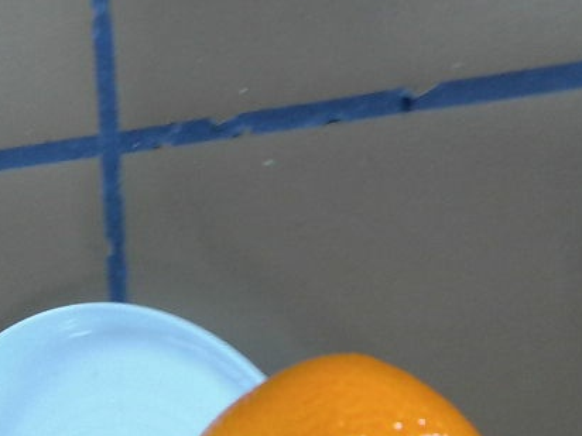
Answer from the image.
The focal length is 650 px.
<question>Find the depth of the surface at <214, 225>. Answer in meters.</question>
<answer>0.266 meters</answer>
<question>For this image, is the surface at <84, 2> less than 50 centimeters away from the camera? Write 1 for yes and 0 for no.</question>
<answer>1</answer>
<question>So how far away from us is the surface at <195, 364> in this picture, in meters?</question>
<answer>0.259 meters</answer>
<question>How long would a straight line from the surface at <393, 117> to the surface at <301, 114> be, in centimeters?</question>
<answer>3.6 centimeters</answer>
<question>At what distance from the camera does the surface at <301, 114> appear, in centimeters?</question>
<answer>25.8 centimeters</answer>
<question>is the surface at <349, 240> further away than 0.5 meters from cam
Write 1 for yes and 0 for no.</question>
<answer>0</answer>
